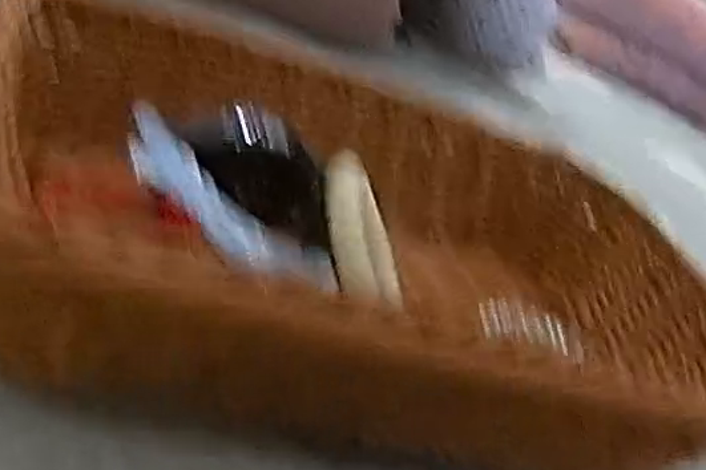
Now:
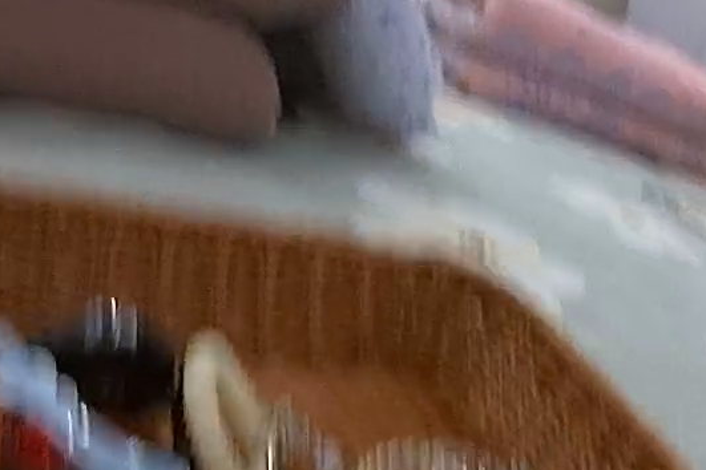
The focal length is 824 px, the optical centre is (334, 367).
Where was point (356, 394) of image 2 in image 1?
[469, 270]
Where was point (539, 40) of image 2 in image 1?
[645, 10]
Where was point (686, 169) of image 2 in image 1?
out of view
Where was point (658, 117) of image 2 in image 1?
out of view
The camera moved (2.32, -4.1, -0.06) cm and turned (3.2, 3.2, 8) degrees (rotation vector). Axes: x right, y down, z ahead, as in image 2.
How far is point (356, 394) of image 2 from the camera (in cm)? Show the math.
In image 1: (469, 270)
Lens distortion: small
With the camera's turn undone = (469, 270) rotated by (-3.2, -3.2, -8) degrees = (410, 302)
Disparity in y = 302 − 394 = -92 px
Pixels from centre = 302 − 367 = -65 px
Depth = (focal length × move down − pixels from centre × move ahead) ÷ disparity = (824 × (-4.1) − (-65) × (-0.06)) ÷ (-92) = (-3378.4 − 3.9) ÷ (-92) = -3382.3 ÷ (-92) = 36.8 cm
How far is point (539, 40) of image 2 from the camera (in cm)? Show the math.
In image 1: (645, 10)
Lens distortion: too large to triangulate
Depth ≈ 123.0 cm
